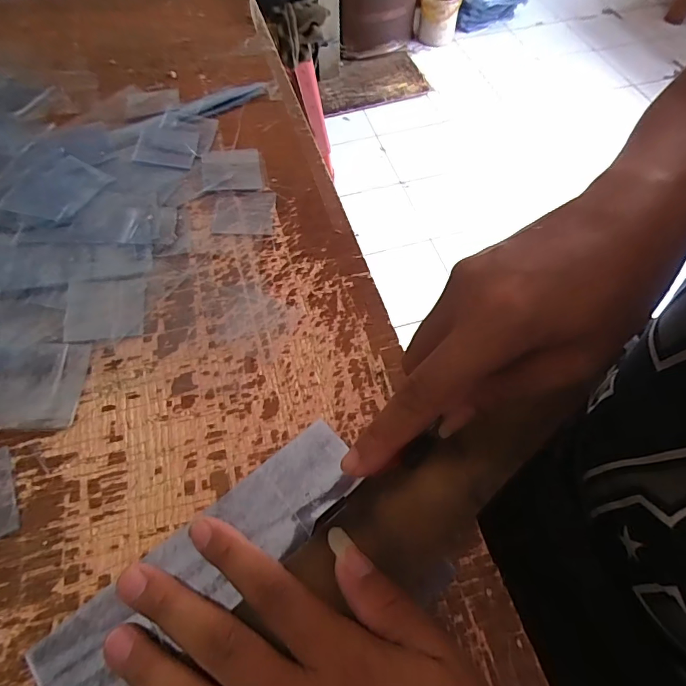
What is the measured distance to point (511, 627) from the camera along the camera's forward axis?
0.677 ft

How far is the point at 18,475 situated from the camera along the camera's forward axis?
9.12 inches

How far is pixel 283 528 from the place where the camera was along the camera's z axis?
22.0 cm

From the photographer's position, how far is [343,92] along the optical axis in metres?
1.942

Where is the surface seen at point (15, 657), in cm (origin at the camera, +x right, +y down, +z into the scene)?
(-14.6, 14.0, 19.2)

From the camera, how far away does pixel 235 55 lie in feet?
1.457

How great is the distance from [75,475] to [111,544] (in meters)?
0.044

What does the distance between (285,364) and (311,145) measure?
0.220 metres

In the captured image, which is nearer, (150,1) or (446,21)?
(150,1)

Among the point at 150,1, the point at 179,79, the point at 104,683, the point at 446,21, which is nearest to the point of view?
the point at 104,683

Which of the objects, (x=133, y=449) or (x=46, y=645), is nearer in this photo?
(x=46, y=645)

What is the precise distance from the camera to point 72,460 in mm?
237

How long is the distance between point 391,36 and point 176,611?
245.5cm

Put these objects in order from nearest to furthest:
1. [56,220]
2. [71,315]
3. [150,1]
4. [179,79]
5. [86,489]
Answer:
[86,489] < [71,315] < [56,220] < [179,79] < [150,1]

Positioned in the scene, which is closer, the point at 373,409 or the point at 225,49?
the point at 373,409

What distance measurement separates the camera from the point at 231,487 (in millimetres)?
233

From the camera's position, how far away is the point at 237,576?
194mm

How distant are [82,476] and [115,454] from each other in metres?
0.019

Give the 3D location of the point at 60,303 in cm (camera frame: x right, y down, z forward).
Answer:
(-18.5, -2.5, 28.2)

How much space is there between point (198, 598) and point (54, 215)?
0.280 meters

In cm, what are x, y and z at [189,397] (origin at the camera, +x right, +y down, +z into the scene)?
(-9.2, 3.2, 25.8)

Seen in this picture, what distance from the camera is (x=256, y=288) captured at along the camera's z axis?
301mm

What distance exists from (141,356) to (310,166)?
212mm
